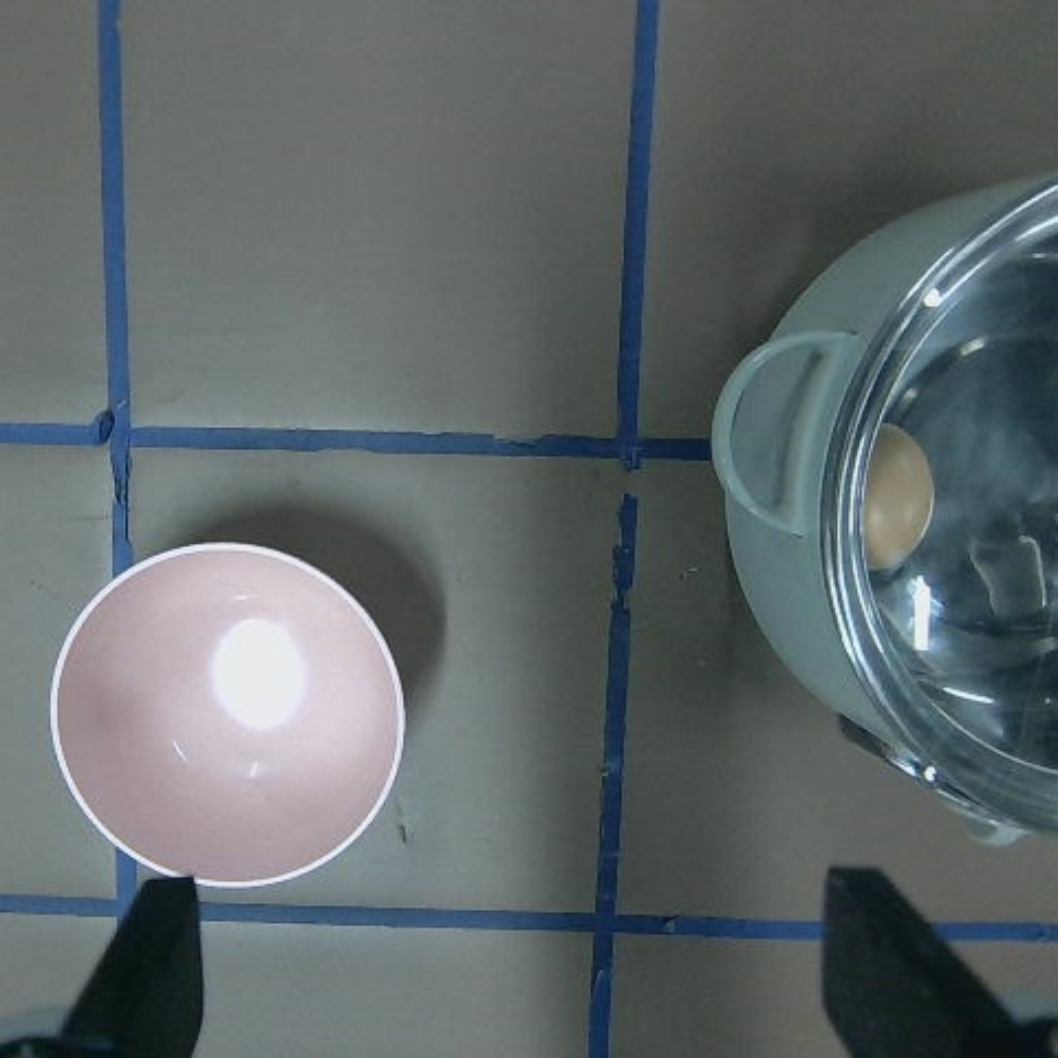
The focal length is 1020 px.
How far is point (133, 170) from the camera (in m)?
0.466
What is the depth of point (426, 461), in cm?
48.3
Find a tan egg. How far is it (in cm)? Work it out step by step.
Location: (895, 512)
Edge pixels: (890, 567), (907, 433)
Size in pixels = √((907 - 890)² + (567 - 433)²) = 135 px
Actual size ≈ 5.3 cm
Distance from the camera = focal length · actual size / size in pixels = 1020 · 5.3 / 135 = 40.0 cm
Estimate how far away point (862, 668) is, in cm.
35.7
